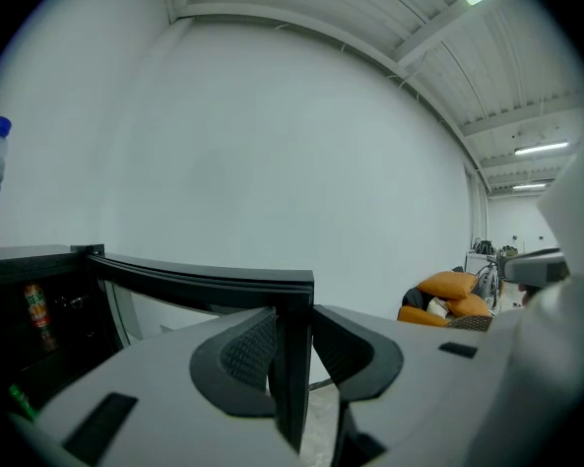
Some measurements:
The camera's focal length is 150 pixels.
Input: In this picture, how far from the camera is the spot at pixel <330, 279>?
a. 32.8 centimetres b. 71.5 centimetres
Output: b. 71.5 centimetres
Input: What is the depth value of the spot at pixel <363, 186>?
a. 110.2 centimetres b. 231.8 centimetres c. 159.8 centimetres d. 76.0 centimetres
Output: d. 76.0 centimetres
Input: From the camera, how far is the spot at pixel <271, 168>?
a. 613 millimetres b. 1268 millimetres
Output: a. 613 millimetres
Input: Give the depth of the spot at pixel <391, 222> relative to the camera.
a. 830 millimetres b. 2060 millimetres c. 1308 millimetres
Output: a. 830 millimetres
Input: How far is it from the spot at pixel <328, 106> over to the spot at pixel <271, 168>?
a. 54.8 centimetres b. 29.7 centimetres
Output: a. 54.8 centimetres
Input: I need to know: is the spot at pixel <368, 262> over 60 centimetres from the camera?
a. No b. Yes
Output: b. Yes
